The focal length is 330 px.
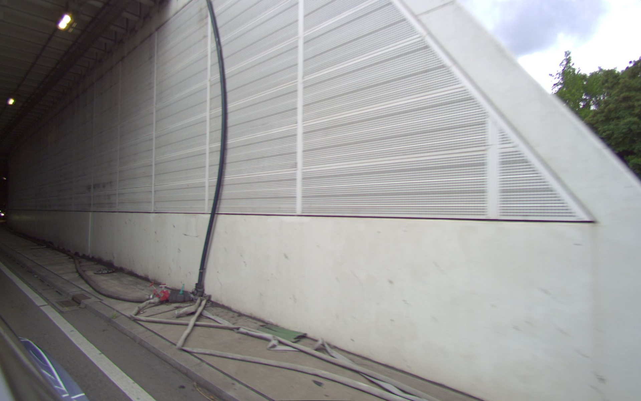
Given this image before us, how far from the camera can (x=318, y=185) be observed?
355cm

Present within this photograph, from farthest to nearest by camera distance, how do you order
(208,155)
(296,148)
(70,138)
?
(70,138) > (208,155) > (296,148)

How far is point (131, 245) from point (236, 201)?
3755 mm

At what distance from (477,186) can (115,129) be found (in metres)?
8.15

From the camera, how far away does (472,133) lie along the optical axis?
251 cm

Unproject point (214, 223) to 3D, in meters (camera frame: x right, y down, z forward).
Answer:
(-1.48, 0.34, 4.85)

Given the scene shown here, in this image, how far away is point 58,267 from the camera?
778 centimetres

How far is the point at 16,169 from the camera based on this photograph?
18.9m

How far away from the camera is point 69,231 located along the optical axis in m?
10.5

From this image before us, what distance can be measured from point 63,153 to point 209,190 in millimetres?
9539

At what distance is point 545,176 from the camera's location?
221cm

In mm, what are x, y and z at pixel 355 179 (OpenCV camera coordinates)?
(380, -185, 3206)

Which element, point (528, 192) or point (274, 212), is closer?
point (528, 192)

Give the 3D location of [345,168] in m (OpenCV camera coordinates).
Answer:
(0.30, -0.30, 3.29)

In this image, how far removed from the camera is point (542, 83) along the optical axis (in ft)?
7.31

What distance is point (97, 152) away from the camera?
869 cm

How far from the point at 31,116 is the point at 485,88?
19229mm

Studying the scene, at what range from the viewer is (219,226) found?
480cm

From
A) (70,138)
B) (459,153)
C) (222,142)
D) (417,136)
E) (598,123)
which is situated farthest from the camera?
(70,138)

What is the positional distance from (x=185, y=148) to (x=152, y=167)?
52.8 inches

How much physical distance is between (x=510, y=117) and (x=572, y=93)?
36 cm

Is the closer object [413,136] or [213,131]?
[413,136]

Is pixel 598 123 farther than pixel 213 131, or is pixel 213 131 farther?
pixel 213 131
